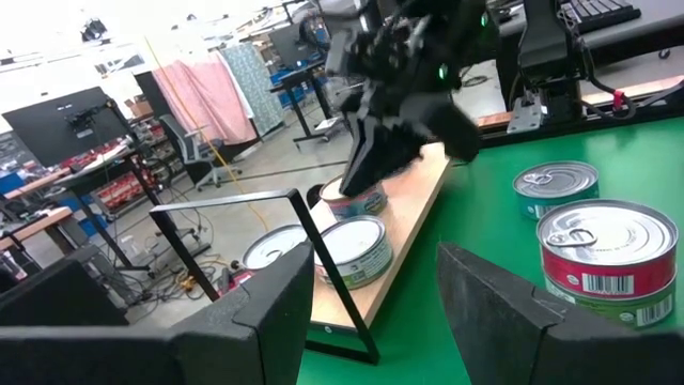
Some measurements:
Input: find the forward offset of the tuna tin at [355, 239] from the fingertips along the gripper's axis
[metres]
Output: Approx. 0.223 metres
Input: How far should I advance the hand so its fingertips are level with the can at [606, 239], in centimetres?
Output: Approx. 13.2 centimetres
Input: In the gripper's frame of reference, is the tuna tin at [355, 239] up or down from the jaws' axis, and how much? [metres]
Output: Down 0.108 metres
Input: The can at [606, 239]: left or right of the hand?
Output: Right
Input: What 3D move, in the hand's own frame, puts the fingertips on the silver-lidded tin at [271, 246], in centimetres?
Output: Left 9.9 centimetres / down 14.4 centimetres / forward 27.3 centimetres
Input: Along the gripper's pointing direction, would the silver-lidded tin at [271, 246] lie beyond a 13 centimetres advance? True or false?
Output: True
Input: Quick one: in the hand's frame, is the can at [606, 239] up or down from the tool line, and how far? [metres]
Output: Down 0.062 metres
